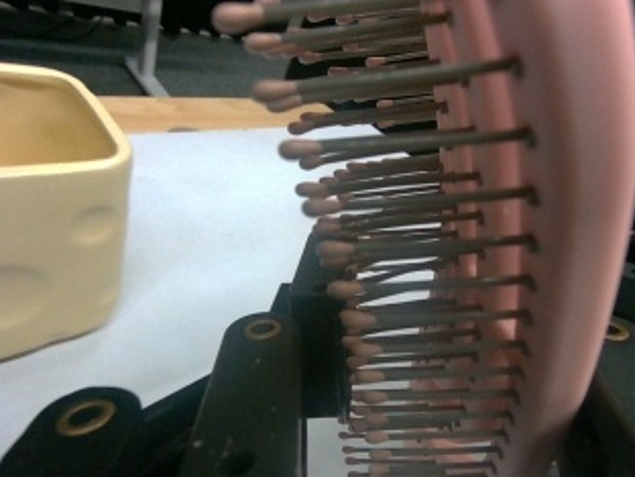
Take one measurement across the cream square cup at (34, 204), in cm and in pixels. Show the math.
Physical size ≈ 13.1 cm
Edge pixels: (34, 68), (34, 347)
Apparent size = 347 − 68 = 279 px
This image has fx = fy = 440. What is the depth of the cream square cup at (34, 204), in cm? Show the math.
Distance = focal length × physical size / apparent size = 440 × 13.1 / 279 = 20.7 cm
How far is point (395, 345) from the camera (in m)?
0.073
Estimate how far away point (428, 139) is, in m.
0.056
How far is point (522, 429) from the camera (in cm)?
6.9
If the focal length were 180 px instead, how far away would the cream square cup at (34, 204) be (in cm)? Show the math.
Distance = focal length × physical size / apparent size = 180 × 13.1 / 279 = 8.5 cm
